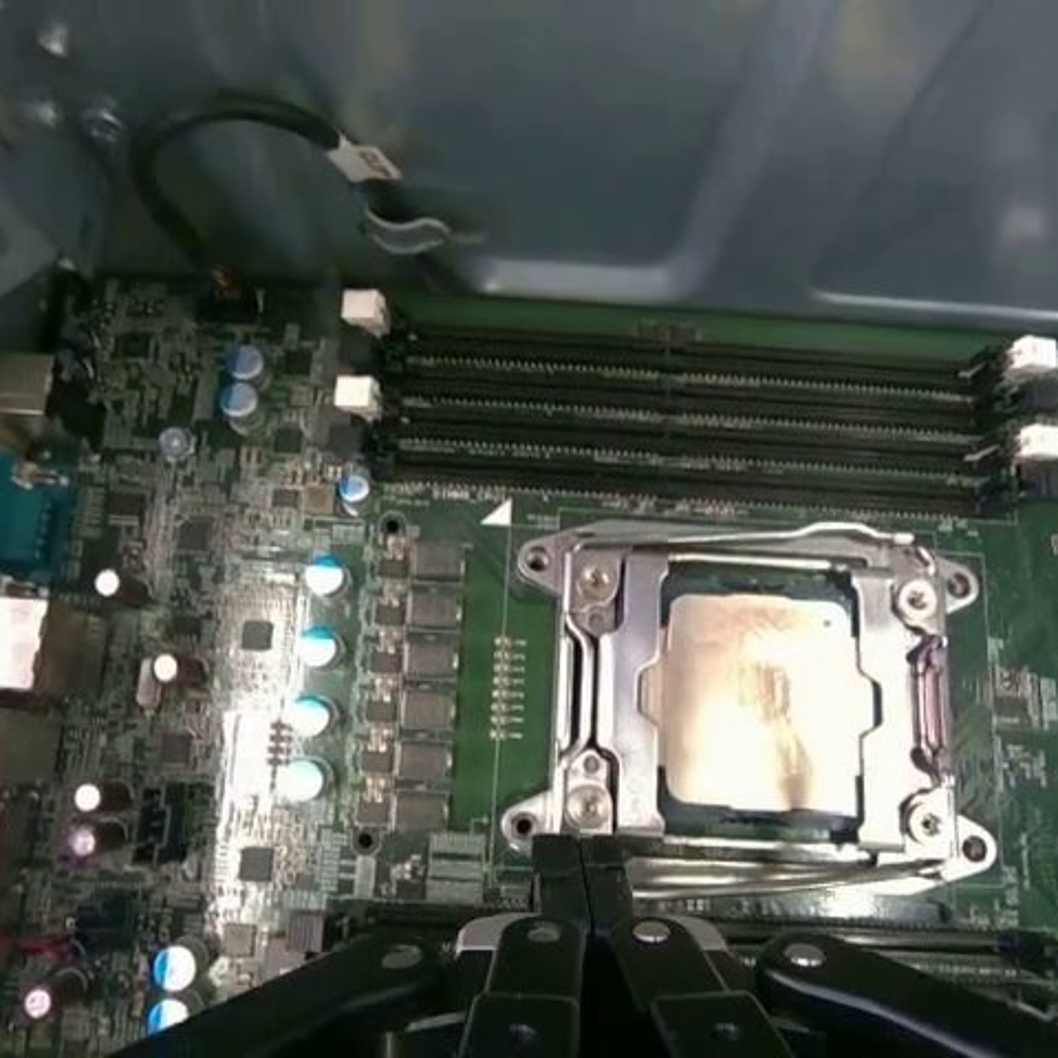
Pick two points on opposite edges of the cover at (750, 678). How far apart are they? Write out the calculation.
Real span ≈ 7.5 cm
Endpoints: (748, 892), (752, 533)
Apparent span = √((752 - 748)² + (892 - 533)²) = 359 px
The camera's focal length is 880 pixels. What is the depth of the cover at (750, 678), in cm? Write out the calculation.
Depth = focal length · real span / apparent span = 880 · 7.5 / 359 = 18.4 cm
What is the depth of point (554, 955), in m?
0.109
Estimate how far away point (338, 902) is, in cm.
17.4
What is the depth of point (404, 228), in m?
0.181
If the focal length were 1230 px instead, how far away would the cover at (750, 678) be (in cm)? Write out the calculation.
Depth = focal length · real span / apparent span = 1230 · 7.5 / 359 = 25.7 cm
